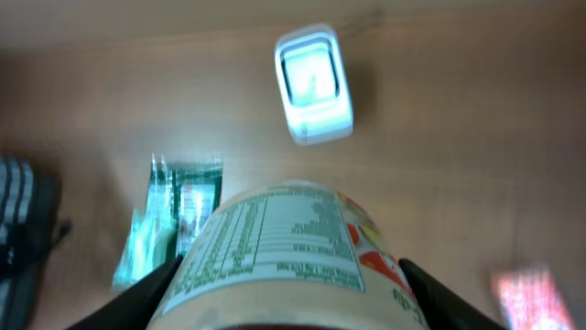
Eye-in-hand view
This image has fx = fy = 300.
Given the point at 414,24 and the point at 285,198, return the one closer to the camera.
the point at 285,198

Work out how far the point at 412,117 is from the camera's viewpoint. A rough figure will do. Write numbers in words.
four hundred thirty-one millimetres

Based on this photo, what's the distance between the point at 285,198 and the point at 247,92? A rough figure will do. Write numbers in words.
four hundred fifty-nine millimetres

Has the point at 313,45 got more than 310 millimetres of space between it and the camera? Write 1 for yes and 0 for no.
1

